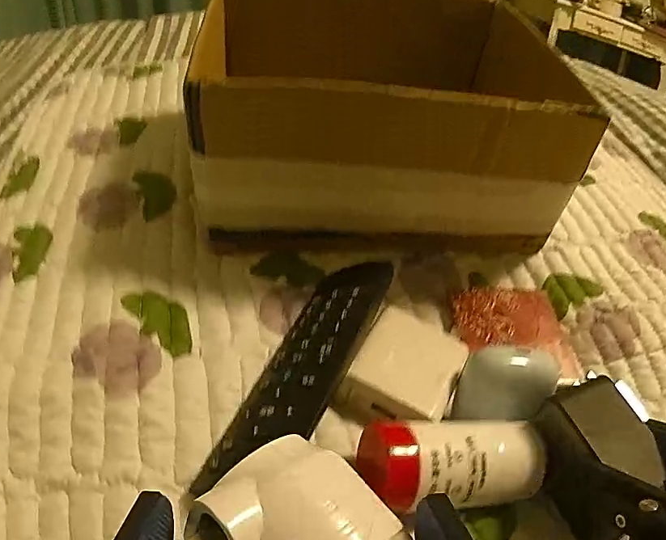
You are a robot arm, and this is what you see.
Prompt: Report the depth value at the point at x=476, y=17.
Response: About 14.1 inches.

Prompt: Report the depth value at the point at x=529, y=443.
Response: About 7.4 inches.

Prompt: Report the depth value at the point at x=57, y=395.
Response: About 7.3 inches.

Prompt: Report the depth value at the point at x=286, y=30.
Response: About 14.0 inches.

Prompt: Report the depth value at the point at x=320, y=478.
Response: About 4.0 inches.

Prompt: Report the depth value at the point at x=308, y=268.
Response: About 11.4 inches.

